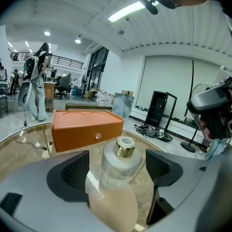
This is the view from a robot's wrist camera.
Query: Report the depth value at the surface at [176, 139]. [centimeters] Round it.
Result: Estimated at 140cm.
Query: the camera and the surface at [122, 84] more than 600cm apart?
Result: nope
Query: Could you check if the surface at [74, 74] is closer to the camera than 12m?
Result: yep
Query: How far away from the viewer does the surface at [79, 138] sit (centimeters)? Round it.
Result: I'd estimate 16cm.
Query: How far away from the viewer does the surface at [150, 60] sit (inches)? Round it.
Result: It's roughly 80in from the lens.
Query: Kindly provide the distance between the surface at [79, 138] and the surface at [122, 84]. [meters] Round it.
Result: Best guess: 3.02m.
